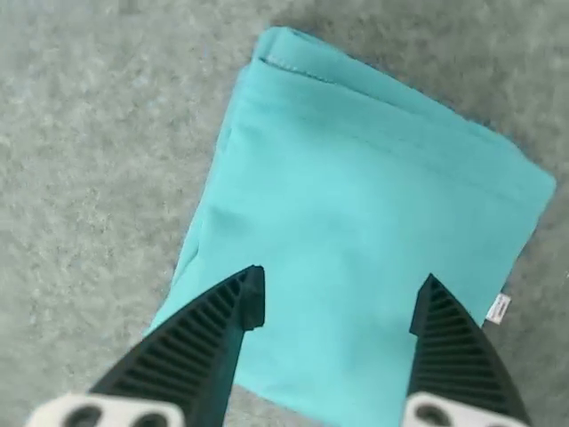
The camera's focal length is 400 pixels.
Measured from the camera, the folded teal cloth shirt at 356,230 is 19.8 cm away.
The distance between the lens and pixel 542,294 is 19.5 cm.
From pixel 542,294 to the folded teal cloth shirt at 356,230 it is 9.5 cm.
Pixel 489,119 lies at roughly 18.9 cm from the camera.
Taking depth into account, pixel 336,322 and pixel 321,395 are 4.2 cm apart.
Pixel 214,321 lies at roughly 10.6 cm from the camera.
Pixel 321,395 has a depth from the camera of 21.4 cm.
In the real scene, pixel 303,25 and pixel 489,119 are separated by 10.0 cm, point to point.
